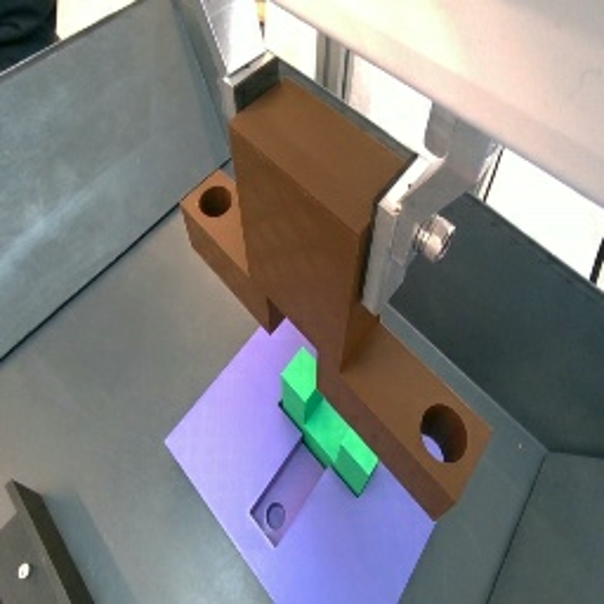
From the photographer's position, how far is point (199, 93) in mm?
563

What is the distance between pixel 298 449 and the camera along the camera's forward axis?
381mm

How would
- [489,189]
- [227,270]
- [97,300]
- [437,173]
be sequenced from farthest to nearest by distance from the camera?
[97,300]
[489,189]
[227,270]
[437,173]

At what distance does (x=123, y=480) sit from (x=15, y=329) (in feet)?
0.694

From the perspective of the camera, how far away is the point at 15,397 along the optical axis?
1.427 ft

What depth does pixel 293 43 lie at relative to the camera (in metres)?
0.505

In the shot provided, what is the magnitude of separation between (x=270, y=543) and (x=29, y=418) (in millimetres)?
309

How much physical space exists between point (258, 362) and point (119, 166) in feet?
0.992

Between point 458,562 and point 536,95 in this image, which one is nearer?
point 536,95

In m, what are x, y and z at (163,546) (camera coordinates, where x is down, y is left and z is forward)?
(0.187, 0.134, 0.372)

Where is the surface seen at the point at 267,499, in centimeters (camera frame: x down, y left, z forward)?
(14.6, 2.7, 36.1)

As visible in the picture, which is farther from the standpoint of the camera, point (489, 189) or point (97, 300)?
point (97, 300)

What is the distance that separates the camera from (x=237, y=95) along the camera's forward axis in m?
0.131

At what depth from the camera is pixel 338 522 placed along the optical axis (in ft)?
1.093

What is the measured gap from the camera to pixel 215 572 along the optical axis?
0.363m

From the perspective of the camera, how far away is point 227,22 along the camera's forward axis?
5.00 inches

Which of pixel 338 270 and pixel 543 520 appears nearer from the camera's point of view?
pixel 338 270

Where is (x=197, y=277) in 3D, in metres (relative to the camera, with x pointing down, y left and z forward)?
(-0.025, 0.136, 0.509)

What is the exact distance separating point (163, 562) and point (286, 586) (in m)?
0.136

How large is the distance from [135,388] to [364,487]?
0.922ft

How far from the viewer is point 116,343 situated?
1.529ft

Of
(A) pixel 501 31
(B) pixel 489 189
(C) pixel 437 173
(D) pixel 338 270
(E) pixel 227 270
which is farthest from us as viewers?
(B) pixel 489 189

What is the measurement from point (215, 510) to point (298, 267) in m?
0.257
